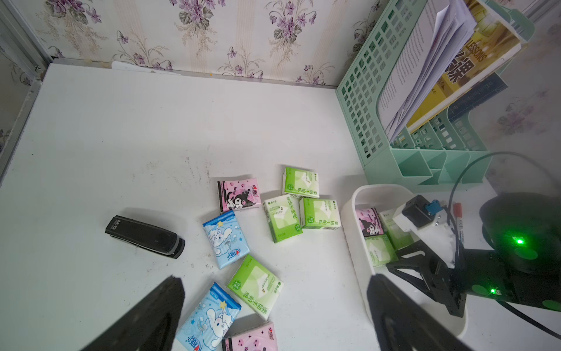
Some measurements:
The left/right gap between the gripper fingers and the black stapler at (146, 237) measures 18.6 centimetres to the left.
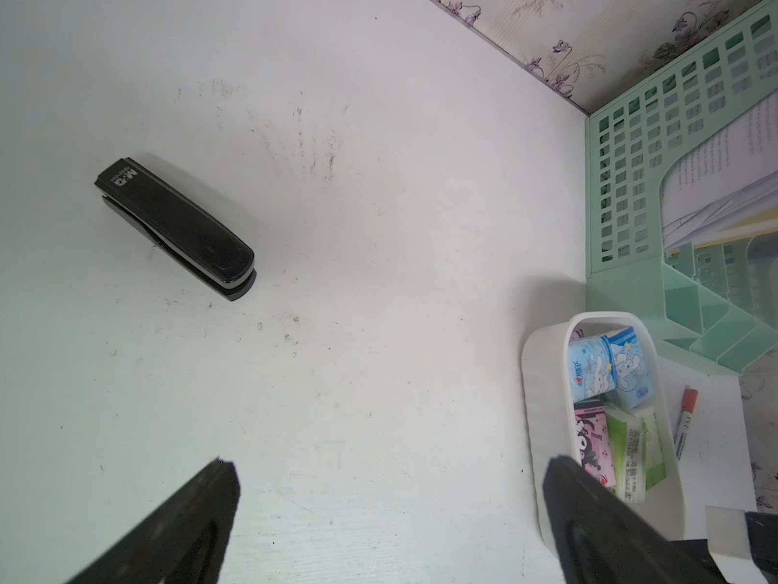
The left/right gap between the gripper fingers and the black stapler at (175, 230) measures 13.7 centimetres to the left.
